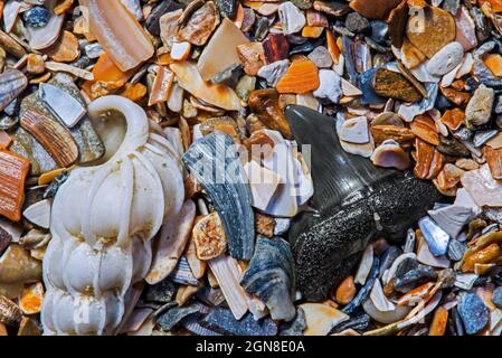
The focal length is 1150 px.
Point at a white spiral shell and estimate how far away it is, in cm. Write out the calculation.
Position in the image: (109, 226)
Edge pixels: (66, 333), (147, 119)
Span in the image = √((147 - 66)² + (333 - 119)²) = 229 px
Actual span ≈ 2.8 cm
Distance from the camera = focal length · actual span / span in the image = 1150 · 2.8 / 229 = 14.1 cm
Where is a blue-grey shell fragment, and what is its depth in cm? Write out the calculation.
Position in the image: (225, 189)
Edge pixels: (206, 137), (249, 258)
Span in the image = √((249 - 206)² + (258 - 137)²) = 128 px
Actual span ≈ 1.6 cm
Distance from the camera = focal length · actual span / span in the image = 1150 · 1.6 / 128 = 14.4 cm
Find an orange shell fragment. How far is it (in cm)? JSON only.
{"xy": [300, 77], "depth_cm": 14.7}
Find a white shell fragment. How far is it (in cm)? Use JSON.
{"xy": [230, 284], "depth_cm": 14.6}
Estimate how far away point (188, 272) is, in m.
0.147
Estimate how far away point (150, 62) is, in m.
0.151
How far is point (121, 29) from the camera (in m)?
0.149
